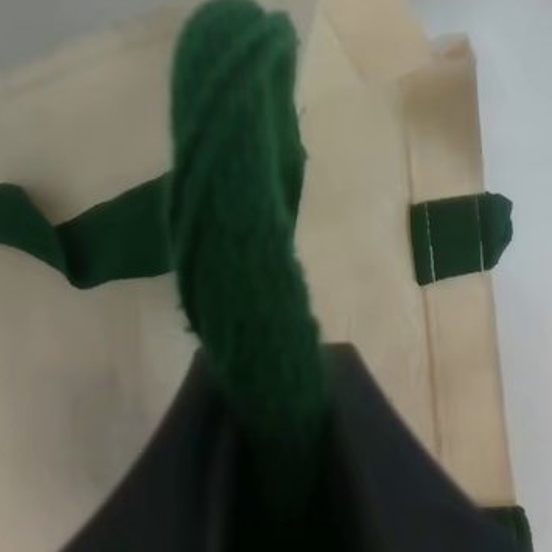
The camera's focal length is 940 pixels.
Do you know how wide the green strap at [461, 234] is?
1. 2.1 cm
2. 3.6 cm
2

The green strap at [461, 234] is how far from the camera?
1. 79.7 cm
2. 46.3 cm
2

